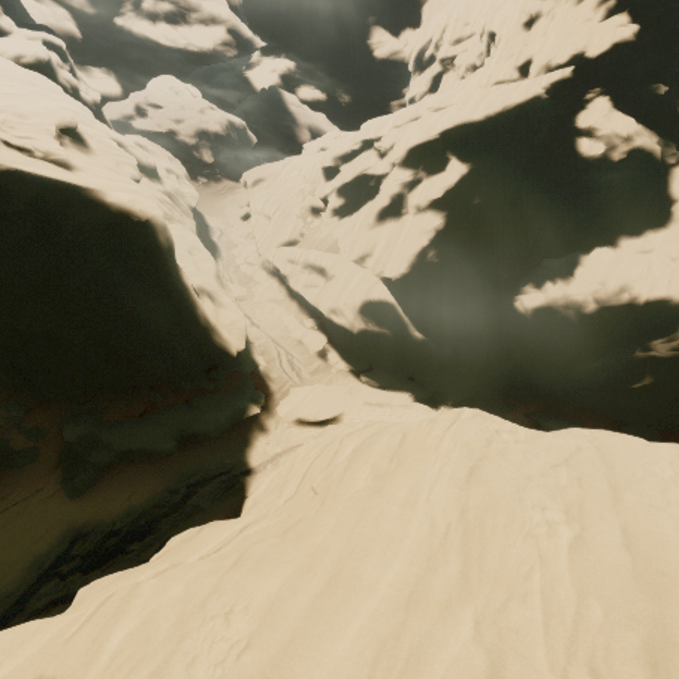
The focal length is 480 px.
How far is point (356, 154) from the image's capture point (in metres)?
40.1

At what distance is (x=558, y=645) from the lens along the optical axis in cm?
822

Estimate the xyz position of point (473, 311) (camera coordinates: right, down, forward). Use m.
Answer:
(8.51, -1.94, 31.75)

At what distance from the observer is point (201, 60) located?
68.2 m

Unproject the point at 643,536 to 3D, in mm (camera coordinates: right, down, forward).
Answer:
(5757, 3702, 9970)

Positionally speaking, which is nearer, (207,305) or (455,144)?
(207,305)

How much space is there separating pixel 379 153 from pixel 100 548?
31686 millimetres

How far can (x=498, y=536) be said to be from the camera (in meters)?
9.86

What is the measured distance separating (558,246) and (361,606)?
1137 inches

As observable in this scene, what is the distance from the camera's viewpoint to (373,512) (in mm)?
10558

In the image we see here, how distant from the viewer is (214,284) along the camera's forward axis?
28.0 m

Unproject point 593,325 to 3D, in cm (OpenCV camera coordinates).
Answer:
(1443, -97, 2888)

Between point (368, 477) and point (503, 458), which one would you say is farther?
point (368, 477)

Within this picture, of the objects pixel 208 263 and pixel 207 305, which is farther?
pixel 208 263

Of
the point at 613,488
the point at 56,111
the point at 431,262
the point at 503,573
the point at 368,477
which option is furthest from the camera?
the point at 431,262

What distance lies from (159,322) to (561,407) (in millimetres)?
26096

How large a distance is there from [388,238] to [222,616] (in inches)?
1124

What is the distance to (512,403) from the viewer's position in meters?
33.0

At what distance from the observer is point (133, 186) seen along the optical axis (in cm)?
2277

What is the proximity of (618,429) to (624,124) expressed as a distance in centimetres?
1858

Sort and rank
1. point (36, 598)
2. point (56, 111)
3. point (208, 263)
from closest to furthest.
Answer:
1. point (36, 598)
2. point (56, 111)
3. point (208, 263)

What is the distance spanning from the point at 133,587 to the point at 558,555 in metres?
8.14

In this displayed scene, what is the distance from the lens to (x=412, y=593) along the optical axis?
8.99 m
